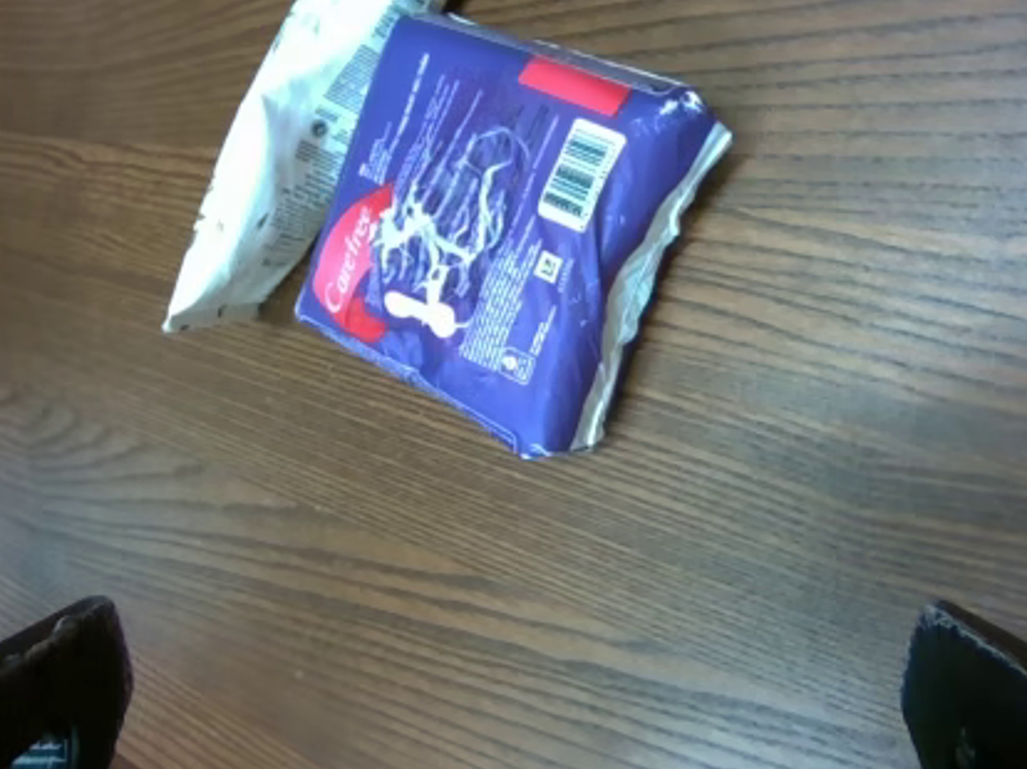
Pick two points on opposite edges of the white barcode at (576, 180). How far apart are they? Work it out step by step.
Actual size: about 3.2 cm
Edge pixels: (558, 222), (601, 127)
Size in pixels = sqrt((601 - 558)^2 + (222 - 127)^2) = 104 px
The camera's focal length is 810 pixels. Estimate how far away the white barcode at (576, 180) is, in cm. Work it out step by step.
Depth = focal length * actual size / size in pixels = 810 * 3.2 / 104 = 24.9 cm
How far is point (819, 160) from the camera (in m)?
0.27
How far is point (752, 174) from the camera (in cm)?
28.4
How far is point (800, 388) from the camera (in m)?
0.28
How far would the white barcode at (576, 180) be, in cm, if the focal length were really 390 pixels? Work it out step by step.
Depth = focal length * actual size / size in pixels = 390 * 3.2 / 104 = 12.0 cm
